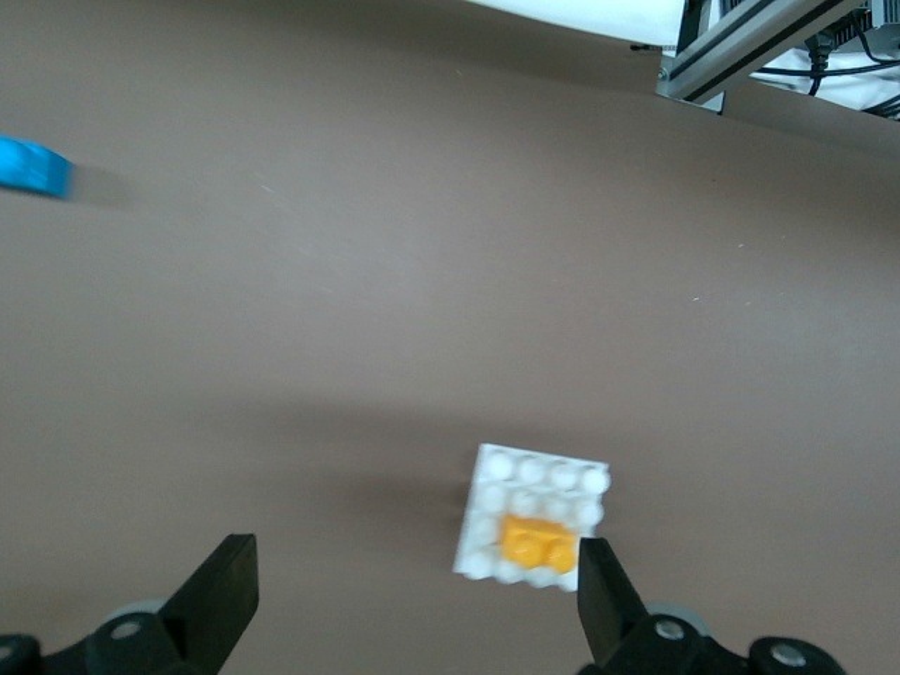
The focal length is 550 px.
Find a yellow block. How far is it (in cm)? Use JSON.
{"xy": [542, 542], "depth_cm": 50.1}
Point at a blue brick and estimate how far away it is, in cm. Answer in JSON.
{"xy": [31, 165], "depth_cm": 41.0}
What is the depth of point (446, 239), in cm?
50.9
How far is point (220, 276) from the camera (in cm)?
47.9
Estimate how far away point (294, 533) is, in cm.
50.4
